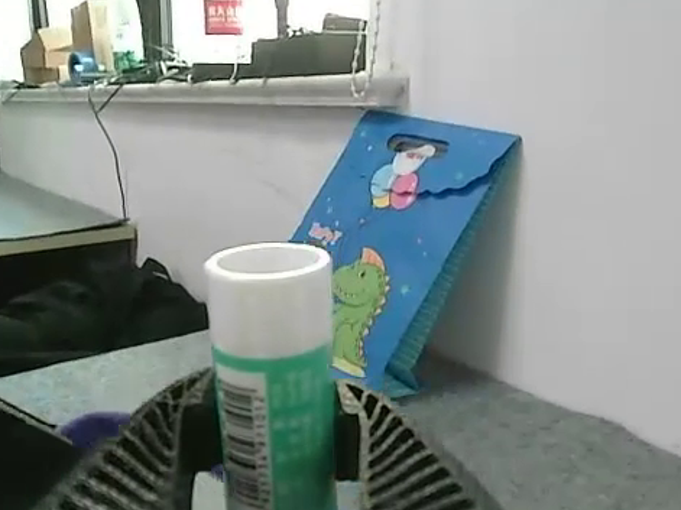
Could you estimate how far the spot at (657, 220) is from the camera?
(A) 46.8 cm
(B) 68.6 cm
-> (A) 46.8 cm
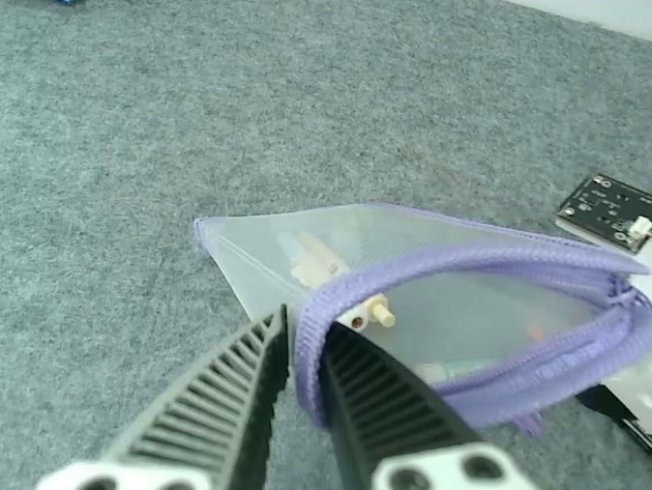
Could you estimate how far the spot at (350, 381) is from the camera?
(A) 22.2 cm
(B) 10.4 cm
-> (B) 10.4 cm
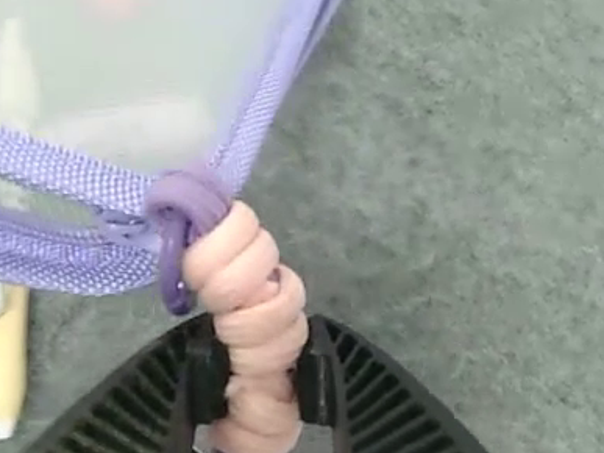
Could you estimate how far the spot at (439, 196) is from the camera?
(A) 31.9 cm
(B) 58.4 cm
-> (A) 31.9 cm
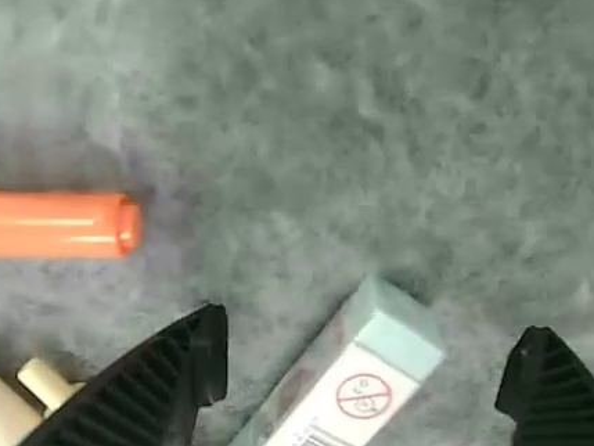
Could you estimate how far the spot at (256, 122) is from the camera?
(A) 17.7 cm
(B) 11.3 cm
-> (B) 11.3 cm
